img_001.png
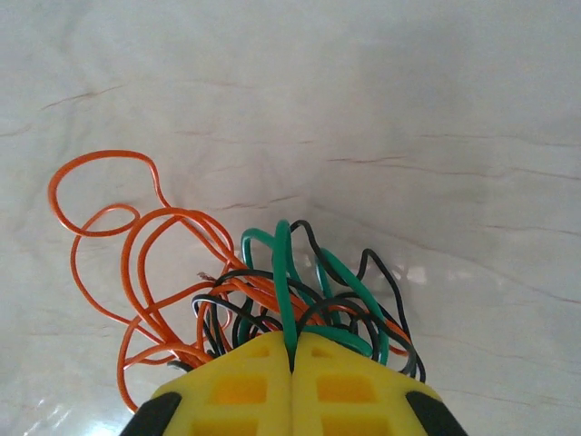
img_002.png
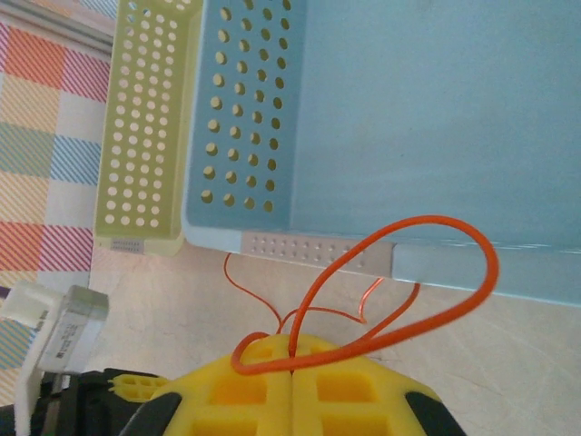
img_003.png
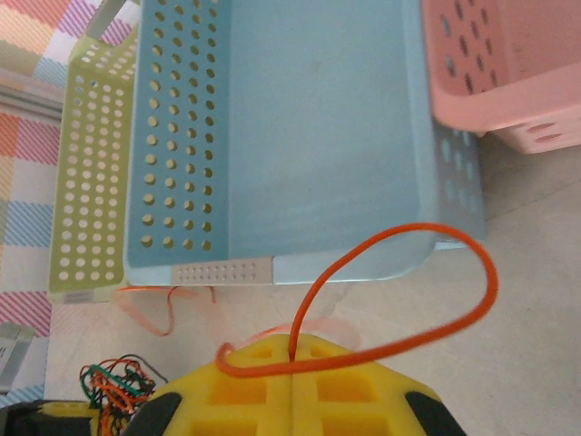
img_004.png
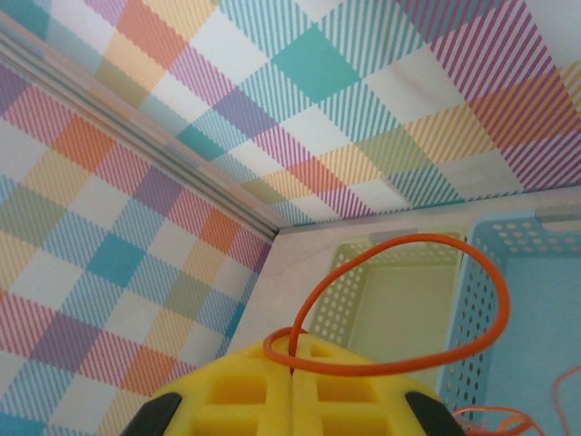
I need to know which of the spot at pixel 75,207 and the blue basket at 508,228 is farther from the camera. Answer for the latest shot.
The more distant is the spot at pixel 75,207.
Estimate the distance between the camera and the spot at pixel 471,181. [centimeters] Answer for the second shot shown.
Depth: 17.0 cm.
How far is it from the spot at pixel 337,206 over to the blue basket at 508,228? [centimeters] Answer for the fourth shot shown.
36.8 cm
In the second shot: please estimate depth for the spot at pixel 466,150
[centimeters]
Approximately 17.3 cm.
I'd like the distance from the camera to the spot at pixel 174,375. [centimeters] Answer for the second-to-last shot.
I'd say 33.5 cm.
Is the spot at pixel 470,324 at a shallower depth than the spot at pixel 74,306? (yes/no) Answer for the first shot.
yes
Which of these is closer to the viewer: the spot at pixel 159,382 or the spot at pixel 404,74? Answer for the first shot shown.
The closer one is the spot at pixel 404,74.
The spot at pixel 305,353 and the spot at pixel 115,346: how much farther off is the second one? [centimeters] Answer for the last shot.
Roughly 63.3 cm farther from the camera.
